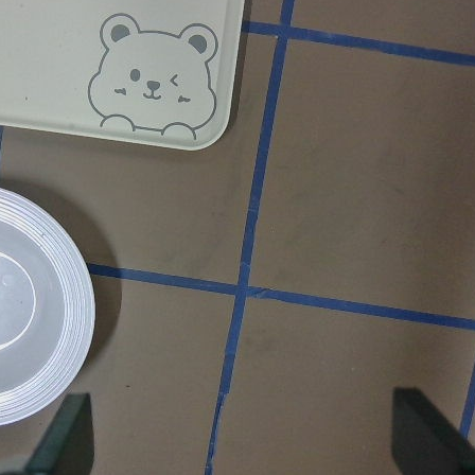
the tray at (119, 54) lateral side relative to the gripper: left
vertical error from the gripper's centerline to the tray at (119, 54), wrist view: up by 18.0 cm
the tray at (119, 54) distance along gripper axis: 29.7 cm
